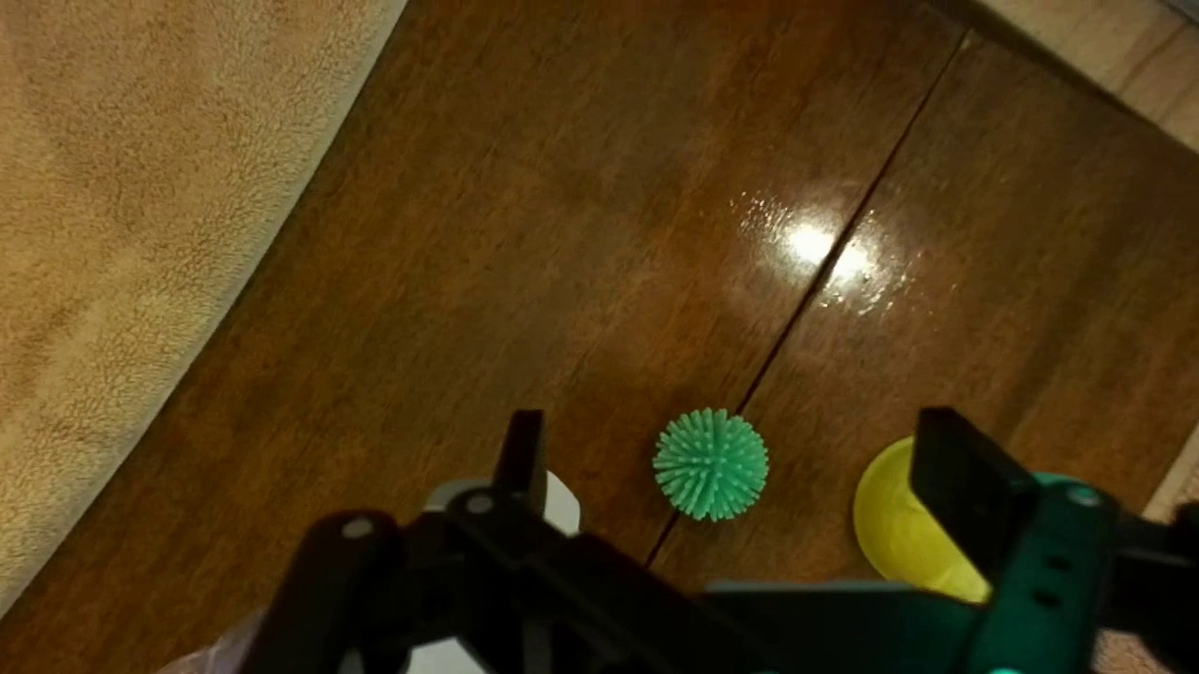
Query: Jaw opening for the green spiky ball?
Result: 38 millimetres
Query: How far does the camera sit from the green spiky ball?
Result: 222 millimetres
